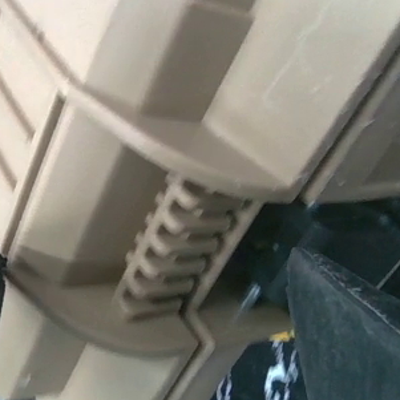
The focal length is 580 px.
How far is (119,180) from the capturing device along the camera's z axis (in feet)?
0.447

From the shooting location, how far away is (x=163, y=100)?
127 millimetres

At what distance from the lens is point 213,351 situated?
0.156 m

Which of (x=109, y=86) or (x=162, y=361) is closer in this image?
(x=109, y=86)

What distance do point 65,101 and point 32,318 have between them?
0.062 m

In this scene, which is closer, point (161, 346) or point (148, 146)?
point (148, 146)

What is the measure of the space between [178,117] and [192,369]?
0.230ft

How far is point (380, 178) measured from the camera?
0.154 meters

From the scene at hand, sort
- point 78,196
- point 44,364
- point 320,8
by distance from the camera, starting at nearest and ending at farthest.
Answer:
1. point 320,8
2. point 78,196
3. point 44,364

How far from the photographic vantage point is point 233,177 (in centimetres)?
12.1

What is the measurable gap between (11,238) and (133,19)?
67 mm

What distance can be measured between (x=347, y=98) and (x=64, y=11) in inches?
2.66

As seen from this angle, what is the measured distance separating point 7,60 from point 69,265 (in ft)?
0.194

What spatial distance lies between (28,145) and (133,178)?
0.098ft

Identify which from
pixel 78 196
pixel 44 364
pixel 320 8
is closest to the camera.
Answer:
pixel 320 8

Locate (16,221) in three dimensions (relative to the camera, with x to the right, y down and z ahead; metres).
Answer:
(-0.048, 0.006, 0.146)

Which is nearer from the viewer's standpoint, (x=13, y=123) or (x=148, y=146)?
(x=148, y=146)

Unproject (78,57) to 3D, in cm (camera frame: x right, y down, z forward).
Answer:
(-2.8, -3.2, 12.8)

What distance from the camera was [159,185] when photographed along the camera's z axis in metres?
0.143

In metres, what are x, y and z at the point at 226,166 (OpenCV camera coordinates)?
(0.005, -0.007, 0.124)

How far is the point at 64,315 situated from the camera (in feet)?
0.468

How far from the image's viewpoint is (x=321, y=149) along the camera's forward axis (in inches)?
4.88

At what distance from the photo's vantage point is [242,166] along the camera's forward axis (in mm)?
127
